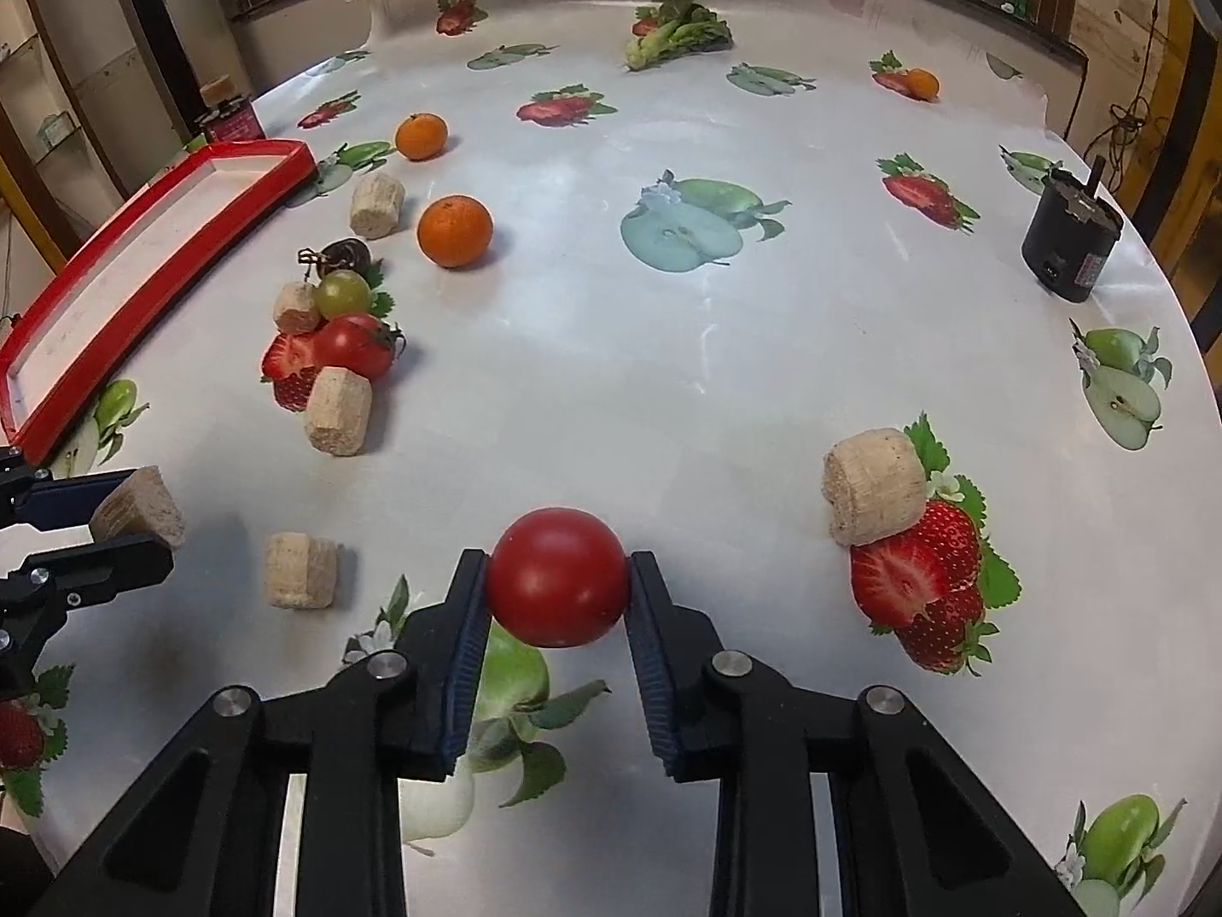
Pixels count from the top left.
The answer for where the red-rimmed tray at <191, 214> is vertically in the image relative to the red tomato at <556, 584> is up.
In this photo, the way the red-rimmed tray at <191, 214> must go, left or right, to reach the red tomato at <556, 584> is right.
In distance from the camera, the red-rimmed tray at <191, 214> compared with the red tomato at <556, 584> is farther.
